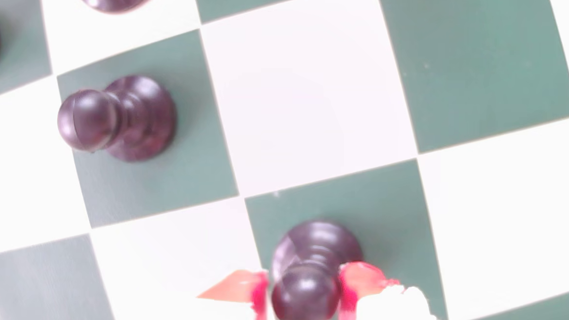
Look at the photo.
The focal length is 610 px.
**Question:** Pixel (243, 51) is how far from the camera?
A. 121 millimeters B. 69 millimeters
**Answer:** A. 121 millimeters

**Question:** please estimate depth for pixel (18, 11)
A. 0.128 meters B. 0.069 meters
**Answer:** A. 0.128 meters

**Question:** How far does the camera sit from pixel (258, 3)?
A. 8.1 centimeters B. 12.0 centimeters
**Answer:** B. 12.0 centimeters

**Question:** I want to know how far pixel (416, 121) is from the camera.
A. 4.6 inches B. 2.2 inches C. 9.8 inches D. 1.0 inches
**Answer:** A. 4.6 inches

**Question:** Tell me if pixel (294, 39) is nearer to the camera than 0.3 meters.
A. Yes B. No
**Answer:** A. Yes

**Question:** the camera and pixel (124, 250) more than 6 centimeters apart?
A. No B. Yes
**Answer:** B. Yes

